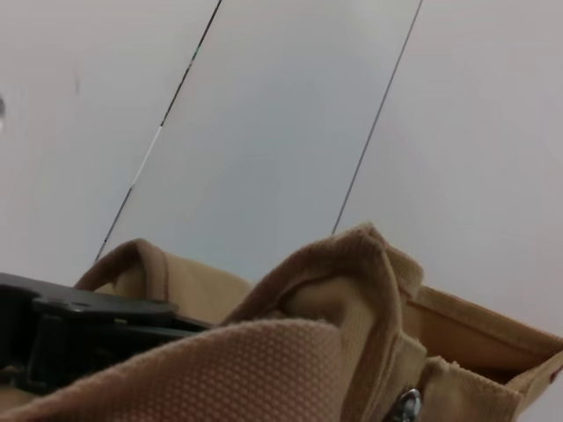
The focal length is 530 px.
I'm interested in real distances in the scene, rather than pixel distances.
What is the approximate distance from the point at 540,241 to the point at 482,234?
0.187 ft

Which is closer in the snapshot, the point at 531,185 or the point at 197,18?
the point at 531,185

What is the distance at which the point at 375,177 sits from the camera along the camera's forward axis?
67.3 cm

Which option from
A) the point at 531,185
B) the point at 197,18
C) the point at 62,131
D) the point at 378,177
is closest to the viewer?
the point at 531,185

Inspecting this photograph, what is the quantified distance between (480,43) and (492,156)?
0.526ft

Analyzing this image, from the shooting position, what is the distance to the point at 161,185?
2.812 feet

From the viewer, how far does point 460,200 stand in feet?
1.995

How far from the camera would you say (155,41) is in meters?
0.868

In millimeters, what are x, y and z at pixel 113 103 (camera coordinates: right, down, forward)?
(-270, -169, 831)

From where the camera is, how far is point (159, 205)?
842mm

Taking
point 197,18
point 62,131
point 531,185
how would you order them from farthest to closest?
1. point 197,18
2. point 62,131
3. point 531,185

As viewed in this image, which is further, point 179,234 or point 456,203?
point 179,234

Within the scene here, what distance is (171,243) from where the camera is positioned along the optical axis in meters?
0.799

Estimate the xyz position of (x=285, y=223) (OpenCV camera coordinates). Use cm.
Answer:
(-0.3, 1.5, 71.4)

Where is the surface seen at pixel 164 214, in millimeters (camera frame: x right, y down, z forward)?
(-190, 4, 829)

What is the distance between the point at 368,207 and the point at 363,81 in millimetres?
193

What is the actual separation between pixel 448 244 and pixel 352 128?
0.215m

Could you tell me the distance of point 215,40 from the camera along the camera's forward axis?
36.39 inches

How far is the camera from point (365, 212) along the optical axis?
0.661 metres

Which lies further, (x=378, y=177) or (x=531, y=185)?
(x=378, y=177)

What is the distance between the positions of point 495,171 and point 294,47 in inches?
15.04

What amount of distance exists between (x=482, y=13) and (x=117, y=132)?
1.822 ft

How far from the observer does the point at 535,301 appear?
0.529m
